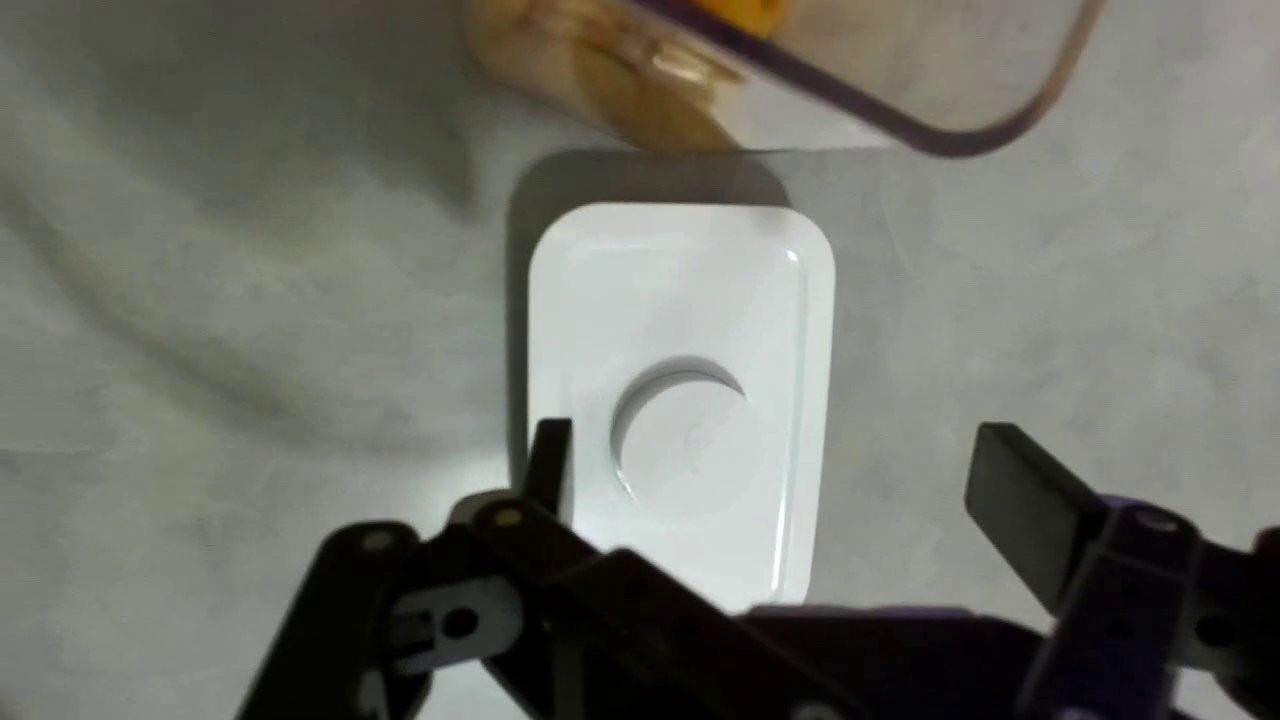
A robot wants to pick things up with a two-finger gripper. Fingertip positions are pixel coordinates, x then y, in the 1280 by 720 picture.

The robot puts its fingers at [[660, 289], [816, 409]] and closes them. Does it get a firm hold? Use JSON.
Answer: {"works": false, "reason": "misses"}

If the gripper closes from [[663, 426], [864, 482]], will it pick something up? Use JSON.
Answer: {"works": false, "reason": "finger_hits_object"}

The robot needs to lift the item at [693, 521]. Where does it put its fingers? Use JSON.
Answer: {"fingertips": [[606, 523], [755, 365]]}

